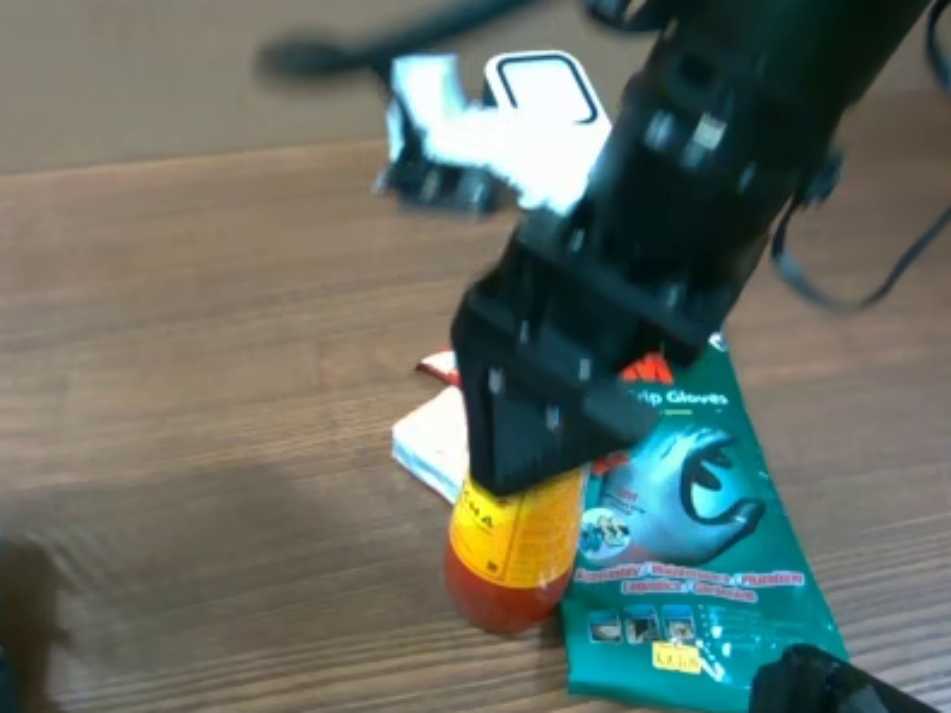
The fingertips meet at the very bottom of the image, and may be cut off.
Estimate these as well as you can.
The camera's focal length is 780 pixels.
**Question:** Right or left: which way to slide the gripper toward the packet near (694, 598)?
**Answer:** right

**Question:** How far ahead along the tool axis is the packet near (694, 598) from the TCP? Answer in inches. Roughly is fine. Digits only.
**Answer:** 9

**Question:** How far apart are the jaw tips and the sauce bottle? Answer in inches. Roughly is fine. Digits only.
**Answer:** 9

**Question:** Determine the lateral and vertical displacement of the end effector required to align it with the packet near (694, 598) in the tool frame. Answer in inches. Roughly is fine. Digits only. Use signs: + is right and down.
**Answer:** [6, 7]

